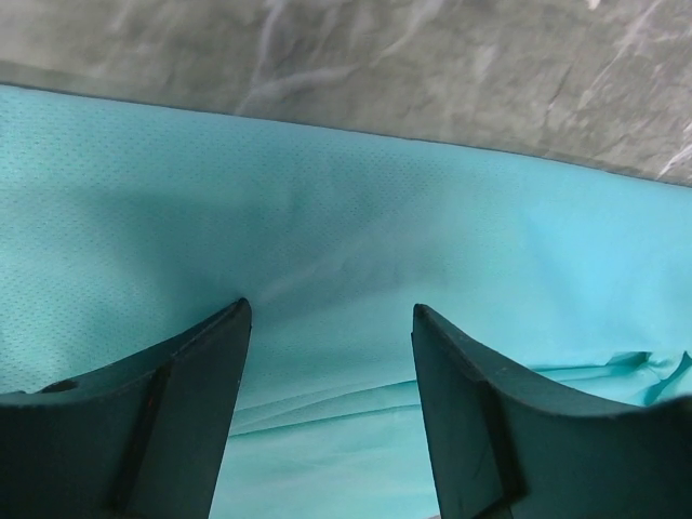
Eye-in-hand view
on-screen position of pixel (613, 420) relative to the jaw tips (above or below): Below.
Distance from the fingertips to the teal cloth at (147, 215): 6.6 cm.
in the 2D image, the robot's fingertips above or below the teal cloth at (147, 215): Below.
